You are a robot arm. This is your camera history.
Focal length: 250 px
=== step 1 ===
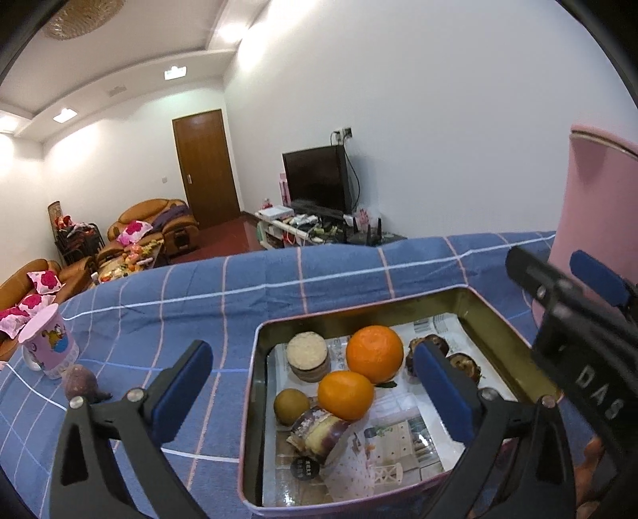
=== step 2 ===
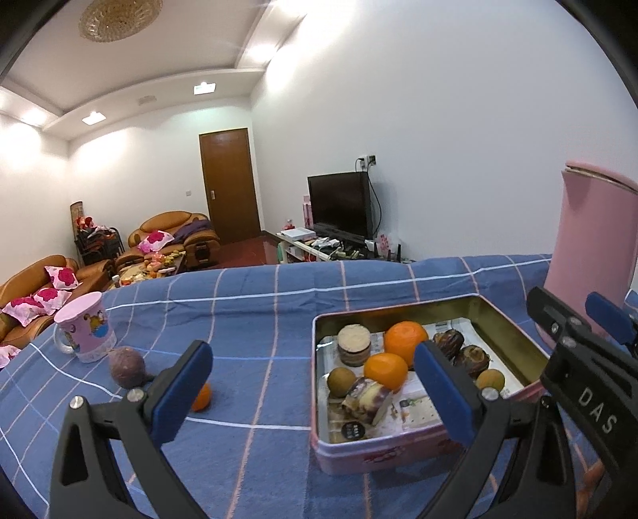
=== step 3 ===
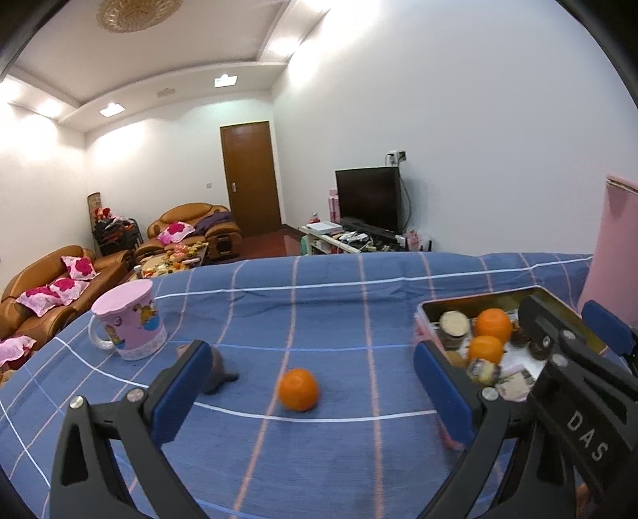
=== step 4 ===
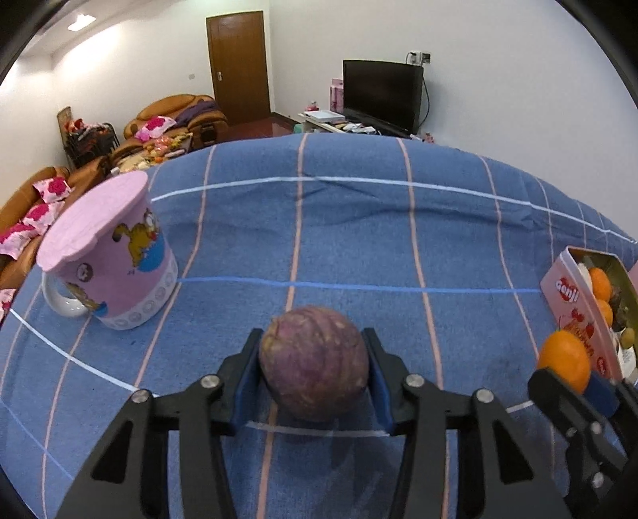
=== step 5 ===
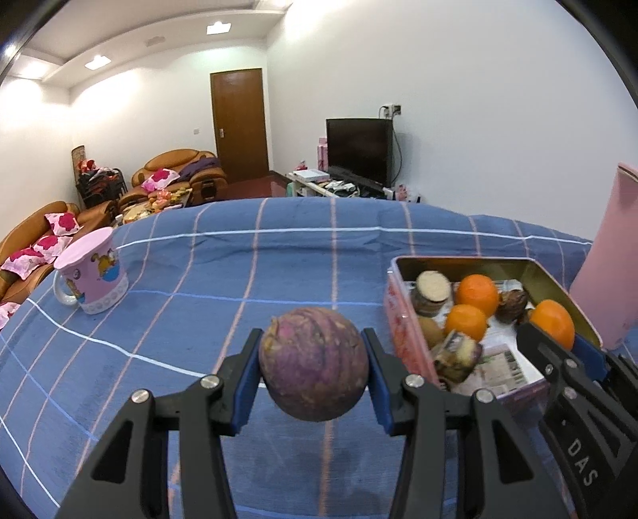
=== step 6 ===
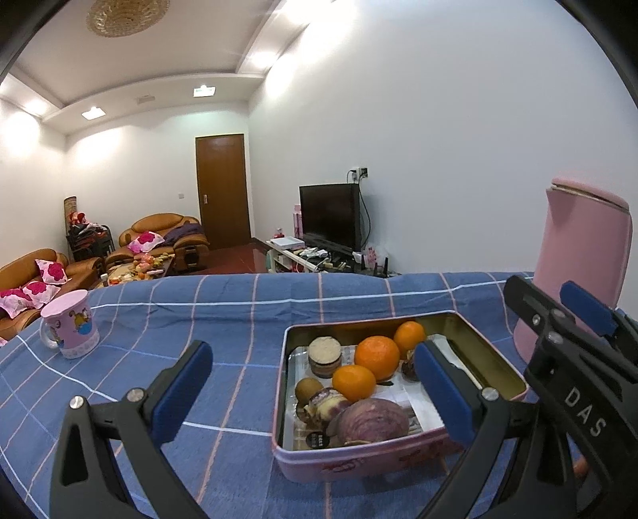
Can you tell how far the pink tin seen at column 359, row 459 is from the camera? 0.114 m.
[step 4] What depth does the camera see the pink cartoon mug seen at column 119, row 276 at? 0.114 m.
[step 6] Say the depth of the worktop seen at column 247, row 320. 0.304 m.
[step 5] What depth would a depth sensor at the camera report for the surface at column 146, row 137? 2.817 m.
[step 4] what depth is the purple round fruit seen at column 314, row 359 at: 0.080 m.
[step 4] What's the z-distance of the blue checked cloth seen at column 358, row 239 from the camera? 0.182 m.
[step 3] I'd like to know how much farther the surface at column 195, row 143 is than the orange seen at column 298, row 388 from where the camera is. 3.225 m.
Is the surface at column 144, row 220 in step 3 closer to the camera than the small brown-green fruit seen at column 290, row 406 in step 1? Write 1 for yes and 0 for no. 0
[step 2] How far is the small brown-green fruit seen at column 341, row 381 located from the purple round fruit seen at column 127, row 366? 0.222 m.
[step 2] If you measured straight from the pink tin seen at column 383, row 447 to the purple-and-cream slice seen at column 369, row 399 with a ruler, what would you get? 0.047 m.
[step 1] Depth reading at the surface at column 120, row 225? 2.795 m.
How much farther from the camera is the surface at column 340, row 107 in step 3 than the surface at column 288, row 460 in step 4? 1.840 m.
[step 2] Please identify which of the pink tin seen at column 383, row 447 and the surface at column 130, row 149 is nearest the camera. The pink tin seen at column 383, row 447.
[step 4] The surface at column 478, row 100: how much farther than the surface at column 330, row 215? 0.609 m.
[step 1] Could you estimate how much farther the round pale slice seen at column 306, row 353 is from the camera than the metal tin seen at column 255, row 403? 0.037 m.
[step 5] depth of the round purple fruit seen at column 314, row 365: 0.079 m.
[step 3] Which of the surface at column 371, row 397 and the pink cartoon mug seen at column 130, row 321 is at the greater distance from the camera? The pink cartoon mug seen at column 130, row 321.
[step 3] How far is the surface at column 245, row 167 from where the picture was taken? 3.881 m.
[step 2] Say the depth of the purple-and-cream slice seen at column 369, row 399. 0.158 m.
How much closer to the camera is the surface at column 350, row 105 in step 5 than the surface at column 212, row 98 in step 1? 1.539 m.
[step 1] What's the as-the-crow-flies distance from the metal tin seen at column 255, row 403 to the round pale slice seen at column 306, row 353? 0.056 m.
